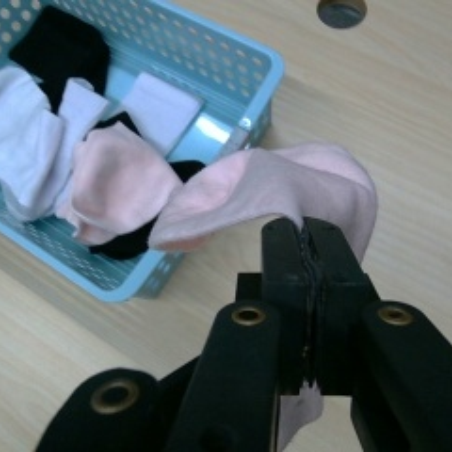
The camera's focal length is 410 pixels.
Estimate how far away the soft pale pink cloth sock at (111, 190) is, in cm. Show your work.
Physical span ≈ 7.9 cm
Edges: (73, 152), (144, 223)
Span in the image = √((144 − 73)² + (223 − 152)²) = 100 px
Depth = focal length × physical span / span in the image = 410 × 7.9 / 100 = 32.4 cm
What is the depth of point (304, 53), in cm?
39.4
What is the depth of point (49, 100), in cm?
36.3
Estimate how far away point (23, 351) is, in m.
0.328
